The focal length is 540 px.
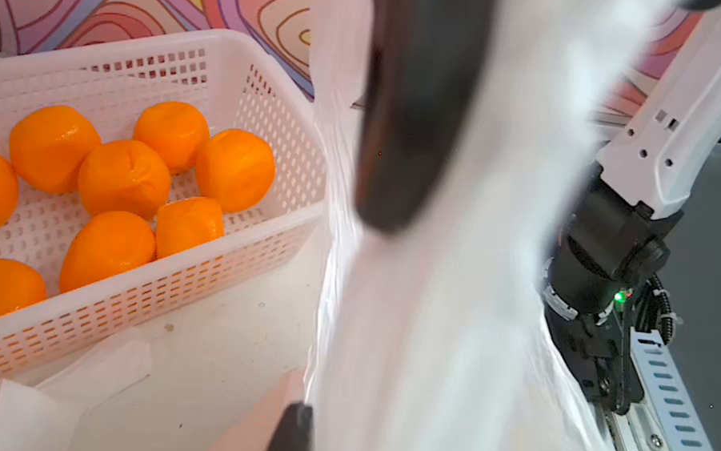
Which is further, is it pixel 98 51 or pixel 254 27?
pixel 254 27

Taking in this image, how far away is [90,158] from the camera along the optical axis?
1.529 ft

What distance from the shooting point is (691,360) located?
529 mm

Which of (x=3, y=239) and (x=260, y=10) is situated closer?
(x=3, y=239)

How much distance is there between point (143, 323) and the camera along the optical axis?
45.5cm

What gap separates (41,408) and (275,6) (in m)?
0.471

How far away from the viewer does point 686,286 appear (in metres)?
0.586

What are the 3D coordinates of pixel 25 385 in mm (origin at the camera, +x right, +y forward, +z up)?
(-242, 410, -104)

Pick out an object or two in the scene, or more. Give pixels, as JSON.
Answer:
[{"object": "white basket", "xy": [53, 334]}]

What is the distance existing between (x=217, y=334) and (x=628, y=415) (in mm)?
348

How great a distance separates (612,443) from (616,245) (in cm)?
15.0

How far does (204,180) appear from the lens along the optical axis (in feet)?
1.606

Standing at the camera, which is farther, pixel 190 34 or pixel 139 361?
pixel 190 34

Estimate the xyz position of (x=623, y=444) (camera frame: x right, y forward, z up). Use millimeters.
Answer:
(212, 464, -160)

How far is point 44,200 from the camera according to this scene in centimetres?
50.4

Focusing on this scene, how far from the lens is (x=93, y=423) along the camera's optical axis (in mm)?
403

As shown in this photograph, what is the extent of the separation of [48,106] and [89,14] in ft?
0.739

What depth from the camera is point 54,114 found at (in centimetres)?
47.1
